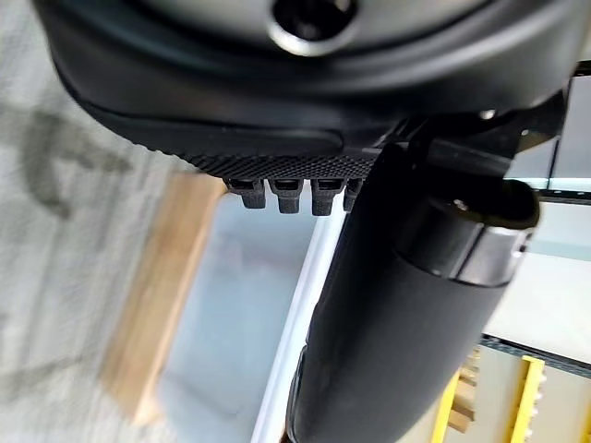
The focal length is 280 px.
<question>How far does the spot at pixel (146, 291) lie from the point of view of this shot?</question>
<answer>About 23.6 inches</answer>
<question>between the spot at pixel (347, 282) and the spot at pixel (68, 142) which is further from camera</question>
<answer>The spot at pixel (68, 142)</answer>
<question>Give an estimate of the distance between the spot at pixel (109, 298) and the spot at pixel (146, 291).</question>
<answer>About 3.9 inches</answer>
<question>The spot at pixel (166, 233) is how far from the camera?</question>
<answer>About 23.9 inches</answer>
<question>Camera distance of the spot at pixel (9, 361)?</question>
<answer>About 19.7 inches</answer>
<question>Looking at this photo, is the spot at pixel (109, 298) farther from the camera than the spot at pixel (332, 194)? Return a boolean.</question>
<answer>True</answer>
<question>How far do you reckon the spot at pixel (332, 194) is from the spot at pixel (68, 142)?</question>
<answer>About 23.4 inches</answer>
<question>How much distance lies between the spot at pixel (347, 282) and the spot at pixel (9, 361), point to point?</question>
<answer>About 28.9 inches</answer>
